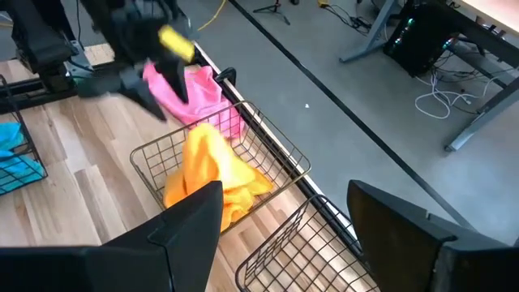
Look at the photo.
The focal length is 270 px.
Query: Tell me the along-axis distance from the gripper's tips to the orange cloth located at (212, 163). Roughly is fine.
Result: I'd say 35 centimeters.
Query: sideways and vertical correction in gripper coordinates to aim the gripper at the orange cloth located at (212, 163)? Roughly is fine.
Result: It's 11 centimeters to the left and 15 centimeters down.
